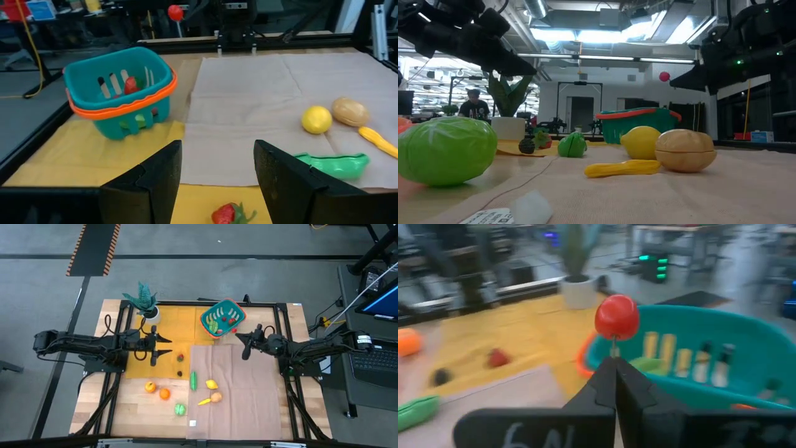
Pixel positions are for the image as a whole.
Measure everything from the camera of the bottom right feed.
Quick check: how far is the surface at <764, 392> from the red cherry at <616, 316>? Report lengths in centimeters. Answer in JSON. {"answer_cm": 25}
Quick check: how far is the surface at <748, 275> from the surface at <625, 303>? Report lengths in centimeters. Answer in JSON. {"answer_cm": 400}
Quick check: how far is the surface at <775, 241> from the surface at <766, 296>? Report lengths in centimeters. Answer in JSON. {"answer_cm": 70}
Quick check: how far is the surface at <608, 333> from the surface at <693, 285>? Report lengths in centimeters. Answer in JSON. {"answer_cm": 363}
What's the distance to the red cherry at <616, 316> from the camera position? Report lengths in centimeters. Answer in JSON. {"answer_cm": 11}
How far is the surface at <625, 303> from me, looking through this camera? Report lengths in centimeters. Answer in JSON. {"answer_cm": 11}
